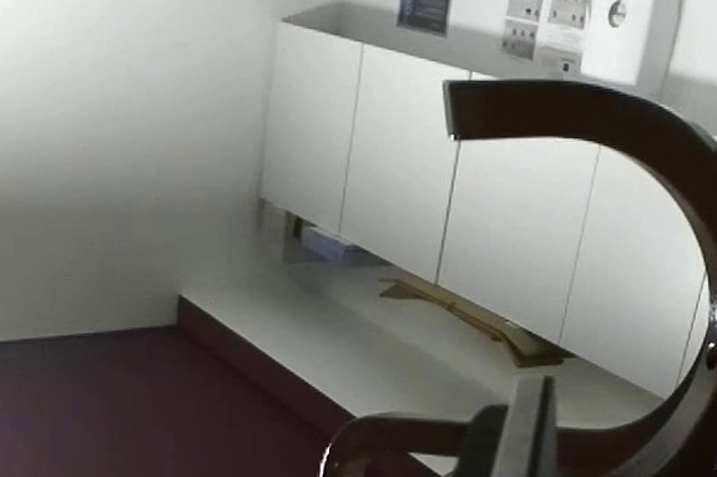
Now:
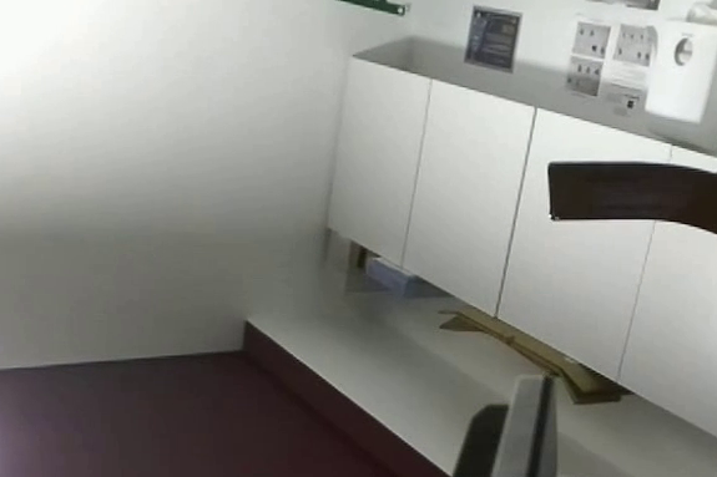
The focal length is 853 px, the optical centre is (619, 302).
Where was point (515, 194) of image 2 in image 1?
[451, 160]
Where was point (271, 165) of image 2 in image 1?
[199, 134]
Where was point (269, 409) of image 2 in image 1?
[208, 383]
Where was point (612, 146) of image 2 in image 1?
hidden
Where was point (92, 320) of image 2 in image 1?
[16, 298]
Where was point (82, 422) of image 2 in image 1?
[11, 402]
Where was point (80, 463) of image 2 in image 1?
[10, 443]
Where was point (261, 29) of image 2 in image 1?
out of view
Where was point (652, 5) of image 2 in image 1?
out of view
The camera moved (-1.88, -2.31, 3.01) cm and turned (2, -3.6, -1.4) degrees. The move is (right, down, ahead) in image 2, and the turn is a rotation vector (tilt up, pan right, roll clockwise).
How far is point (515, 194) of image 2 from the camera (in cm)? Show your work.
Match in image 1: (451, 160)
Lens distortion: small
With the camera's turn undone = (451, 160) rotated by (-2, 3.6, 1.4) degrees = (510, 188)
Disparity in y = 188 - 194 = -6 px, too small to triangulate
Depth ≈ 285.5 cm
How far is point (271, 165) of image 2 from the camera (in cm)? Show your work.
Match in image 1: (199, 134)
Lens distortion: small
With the camera's turn undone = (199, 134) rotated by (-2, 3.6, 1.4) degrees = (270, 160)
Disparity in y = 160 - 165 = -5 px, too small to triangulate
Depth ≈ 340.4 cm
